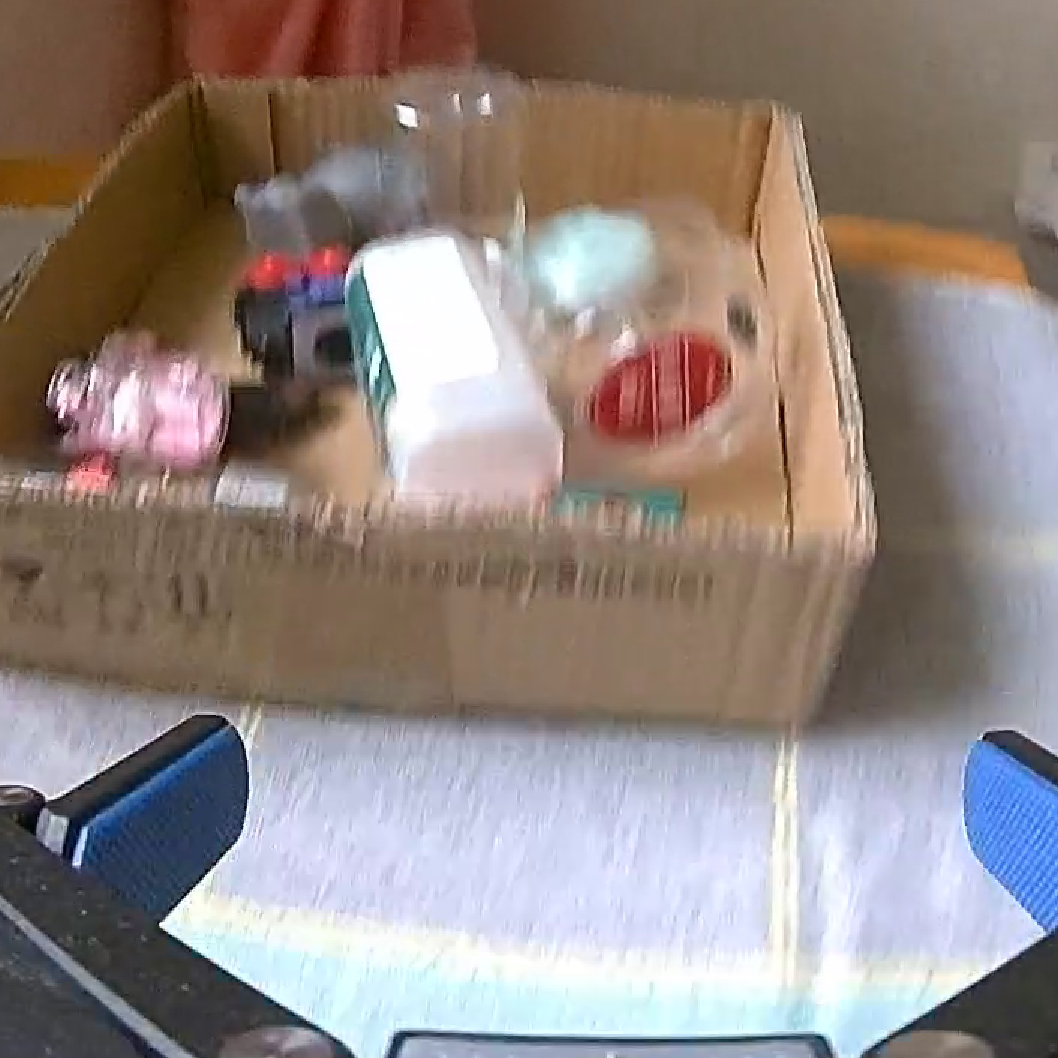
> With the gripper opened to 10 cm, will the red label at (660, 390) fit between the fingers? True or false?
True
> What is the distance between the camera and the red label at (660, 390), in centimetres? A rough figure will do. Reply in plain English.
About 32 cm from the camera.
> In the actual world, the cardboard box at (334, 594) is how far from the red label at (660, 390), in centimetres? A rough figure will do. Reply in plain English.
About 11 cm apart.
